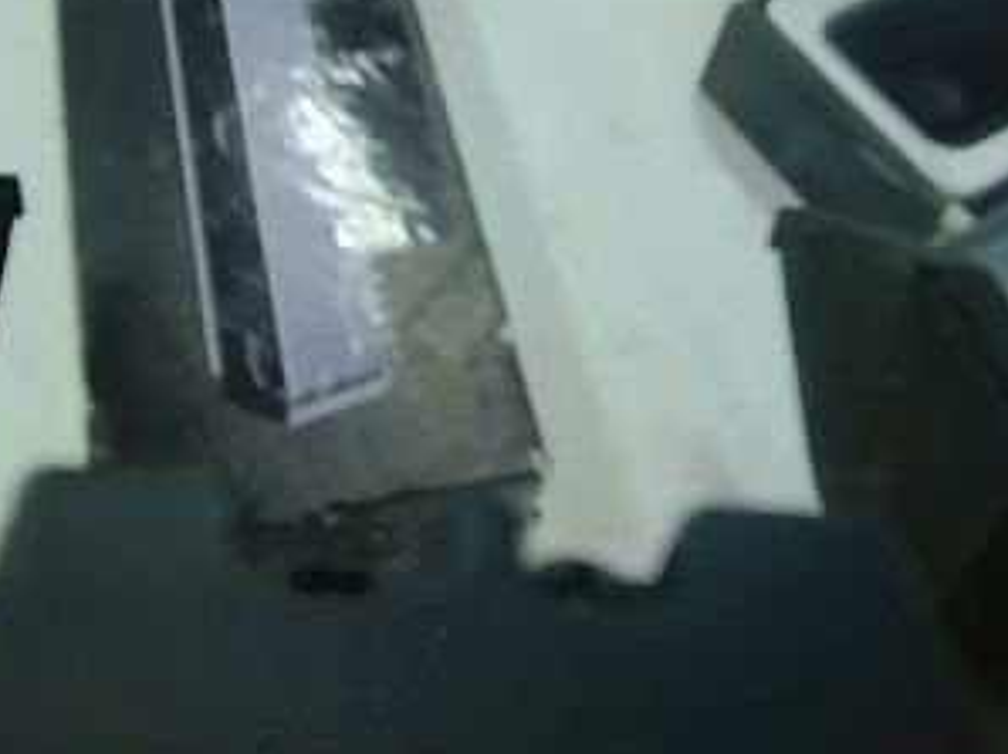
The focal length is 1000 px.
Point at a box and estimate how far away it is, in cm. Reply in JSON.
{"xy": [299, 336], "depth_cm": 12.6}
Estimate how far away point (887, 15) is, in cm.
15.4
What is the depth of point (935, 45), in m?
0.151
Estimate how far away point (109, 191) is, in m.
0.138
